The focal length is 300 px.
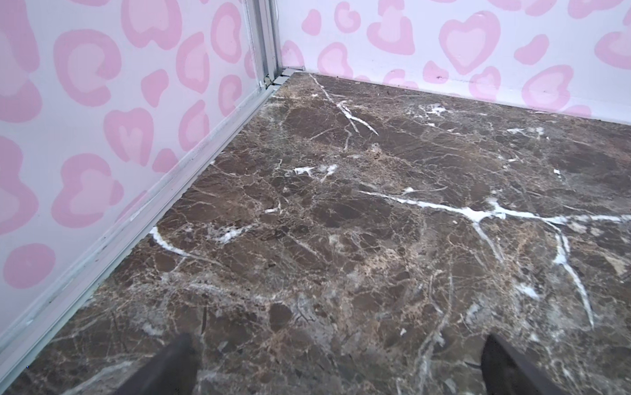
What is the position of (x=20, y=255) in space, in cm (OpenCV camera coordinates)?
(-23.3, 4.2, 26.0)

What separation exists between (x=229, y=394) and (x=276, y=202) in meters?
0.136

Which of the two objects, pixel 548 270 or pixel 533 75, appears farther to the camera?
pixel 533 75

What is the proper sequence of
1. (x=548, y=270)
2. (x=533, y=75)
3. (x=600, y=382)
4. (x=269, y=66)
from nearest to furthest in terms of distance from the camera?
(x=600, y=382)
(x=548, y=270)
(x=533, y=75)
(x=269, y=66)

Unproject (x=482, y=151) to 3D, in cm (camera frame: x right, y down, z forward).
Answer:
(17.9, -4.6, 30.5)

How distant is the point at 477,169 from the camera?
0.286m

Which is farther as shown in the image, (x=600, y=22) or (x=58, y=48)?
(x=600, y=22)

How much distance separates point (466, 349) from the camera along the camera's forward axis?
18.3cm

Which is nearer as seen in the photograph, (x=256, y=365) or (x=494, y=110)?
(x=256, y=365)

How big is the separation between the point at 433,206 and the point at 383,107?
0.534 ft

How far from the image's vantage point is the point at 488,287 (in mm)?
207

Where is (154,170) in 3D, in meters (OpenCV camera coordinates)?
(-0.182, -0.030, 0.358)

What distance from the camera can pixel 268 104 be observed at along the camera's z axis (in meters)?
0.385

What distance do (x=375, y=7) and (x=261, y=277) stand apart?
0.359 meters

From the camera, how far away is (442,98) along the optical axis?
0.380m

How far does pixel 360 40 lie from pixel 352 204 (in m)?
0.274

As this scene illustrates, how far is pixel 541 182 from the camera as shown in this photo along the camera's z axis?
27.0 cm

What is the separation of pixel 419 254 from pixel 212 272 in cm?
15.5

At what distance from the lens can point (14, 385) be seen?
0.623ft

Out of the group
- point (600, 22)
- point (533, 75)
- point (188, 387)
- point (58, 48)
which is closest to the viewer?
point (188, 387)

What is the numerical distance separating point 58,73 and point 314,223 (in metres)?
0.233

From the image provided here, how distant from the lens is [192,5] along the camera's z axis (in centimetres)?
34.5

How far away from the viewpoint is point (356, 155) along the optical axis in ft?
1.017
